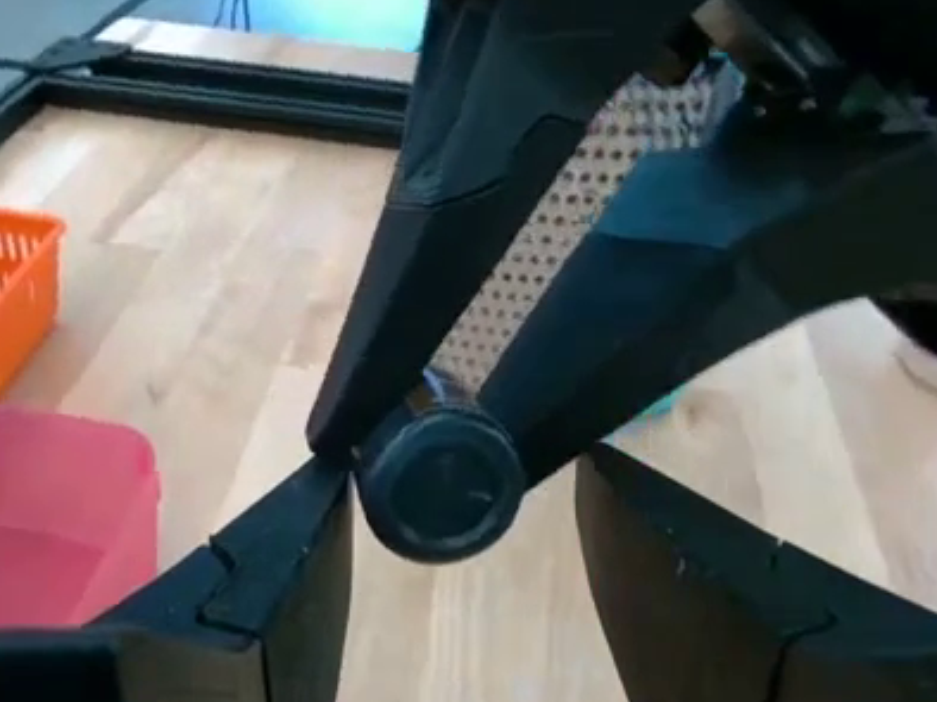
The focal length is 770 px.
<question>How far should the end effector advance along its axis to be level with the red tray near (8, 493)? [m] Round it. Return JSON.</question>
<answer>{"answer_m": 0.16}</answer>
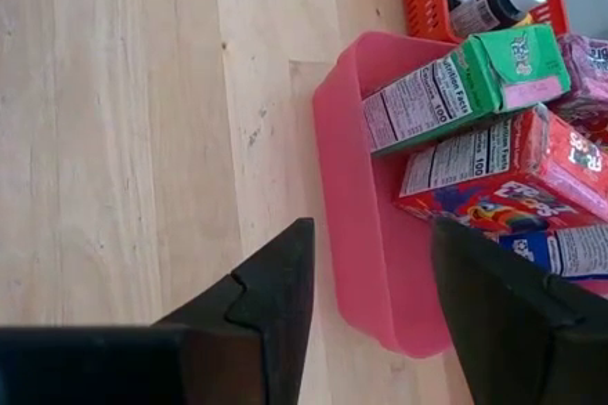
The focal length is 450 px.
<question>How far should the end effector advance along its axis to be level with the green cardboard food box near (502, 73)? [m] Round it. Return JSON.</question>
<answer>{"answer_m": 0.13}</answer>
